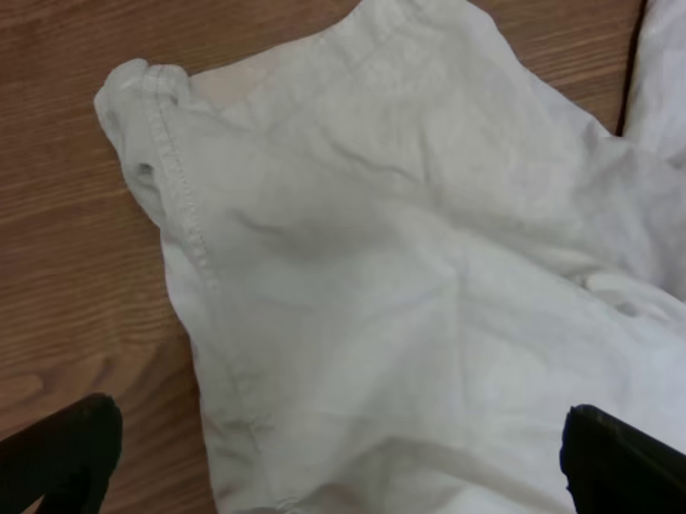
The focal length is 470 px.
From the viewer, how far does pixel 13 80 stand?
280 mm

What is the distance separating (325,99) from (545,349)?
7.71 inches

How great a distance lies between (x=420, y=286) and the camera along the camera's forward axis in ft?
0.878

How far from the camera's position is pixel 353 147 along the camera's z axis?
27.8 centimetres

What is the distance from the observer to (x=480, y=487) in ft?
0.831

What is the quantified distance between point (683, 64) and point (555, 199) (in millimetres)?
124

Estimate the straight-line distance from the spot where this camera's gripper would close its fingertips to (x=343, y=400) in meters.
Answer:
0.170

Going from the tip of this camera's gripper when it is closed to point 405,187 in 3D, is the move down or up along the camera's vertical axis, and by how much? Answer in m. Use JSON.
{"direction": "up", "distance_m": 0.075}

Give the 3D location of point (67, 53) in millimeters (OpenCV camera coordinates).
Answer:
(-168, -125, 282)

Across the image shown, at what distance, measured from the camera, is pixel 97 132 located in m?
0.276

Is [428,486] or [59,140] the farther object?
[59,140]

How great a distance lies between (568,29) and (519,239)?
0.461 feet

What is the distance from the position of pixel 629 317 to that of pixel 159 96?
0.305 m

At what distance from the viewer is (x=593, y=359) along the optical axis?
264 millimetres

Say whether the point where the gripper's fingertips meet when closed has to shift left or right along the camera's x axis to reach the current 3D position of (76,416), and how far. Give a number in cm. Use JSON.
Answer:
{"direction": "left", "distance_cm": 4.7}

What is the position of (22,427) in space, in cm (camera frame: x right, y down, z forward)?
(-17.6, 9.4, 25.3)

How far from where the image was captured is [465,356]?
26.3cm

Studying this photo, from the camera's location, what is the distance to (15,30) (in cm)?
28.4

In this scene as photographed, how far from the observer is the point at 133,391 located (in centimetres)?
25.7

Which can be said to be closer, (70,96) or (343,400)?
(343,400)

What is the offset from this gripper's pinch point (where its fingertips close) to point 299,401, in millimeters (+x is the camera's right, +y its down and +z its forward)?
(-24, 47, 163)

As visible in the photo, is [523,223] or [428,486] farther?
[523,223]

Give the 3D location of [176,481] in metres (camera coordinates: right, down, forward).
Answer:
(-0.091, 0.123, 0.251)

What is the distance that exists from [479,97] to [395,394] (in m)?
0.185

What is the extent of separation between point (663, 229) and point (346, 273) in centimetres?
19.2
